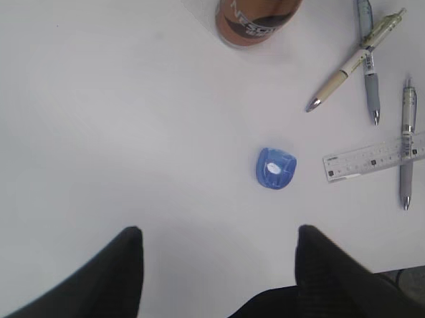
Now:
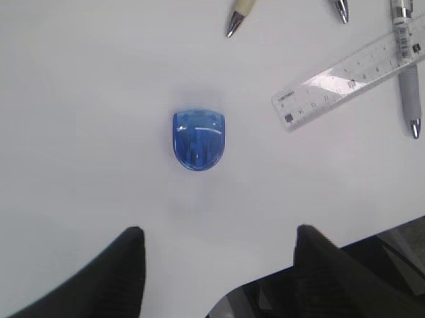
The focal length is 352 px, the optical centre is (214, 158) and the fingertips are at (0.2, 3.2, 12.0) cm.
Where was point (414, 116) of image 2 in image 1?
[406, 195]
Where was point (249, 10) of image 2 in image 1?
[324, 99]
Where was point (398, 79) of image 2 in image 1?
[399, 168]
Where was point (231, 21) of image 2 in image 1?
[311, 103]
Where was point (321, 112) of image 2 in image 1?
[351, 175]
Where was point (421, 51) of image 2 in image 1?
[417, 154]
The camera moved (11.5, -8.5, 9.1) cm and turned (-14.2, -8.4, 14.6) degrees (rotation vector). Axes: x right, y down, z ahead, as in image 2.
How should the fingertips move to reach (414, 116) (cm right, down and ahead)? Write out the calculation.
Same point in image 1: (406, 195)
Lens distortion: small
With the camera's turn undone = (406, 195) rotated by (14.2, 8.4, -14.6) degrees = (477, 44)
Shift in y = 44 - 116 = -72 px
Pixels from centre = 44 - 158 = -114 px
Depth = (focal length · move down - pixels from centre · move ahead) / shift = (352 · (-8.5) - (-114) · 9.1) / (-72) = (-2992 - (-1037.4)) / (-72) = -1954.6 / (-72) = 27.1 cm
Right of the camera = (x - centre x) · depth / focal length = (414 - 214) · 27.1 / 352 = 15.4 cm
Down from the camera = (y - centre y) · depth / focal length = (116 - 158) · 27.1 / 352 = -3.2 cm
From the fingertips = (right, down, depth) - fingertips = (15.4, -3.2, 27.1) - (0.2, 3.2, 12.0) = (15.2, -6.4, 15.1) cm
Would the fingertips close on that exact spot? no
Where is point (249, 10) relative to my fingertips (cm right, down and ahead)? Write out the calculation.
Same point in image 1: (324, 99)
Lens distortion: small
With the camera's turn undone = (324, 99) rotated by (14.2, 8.4, -14.6) degrees = (363, -41)
Shift in x = 363 - 249 = 114 px
Pixels from centre = 363 - 214 = 149 px
Depth = (focal length · move right - pixels from centre · move ahead) / shift = (352 · 11.5 - 149 · 9.1) / 114 = (4048 - 1355.9) / 114 = 2692.1 / 114 = 23.6 cm
Right of the camera = (x - centre x) · depth / focal length = (249 - 214) · 23.6 / 352 = 2.3 cm
Down from the camera = (y - centre y) · depth / focal length = (10 - 158) · 23.6 / 352 = -9.9 cm
From the fingertips = (right, down, depth) - fingertips = (2.3, -9.9, 23.6) - (0.2, 3.2, 12.0) = (2.1, -13.1, 11.6) cm
Would the fingertips close on that exact spot? no
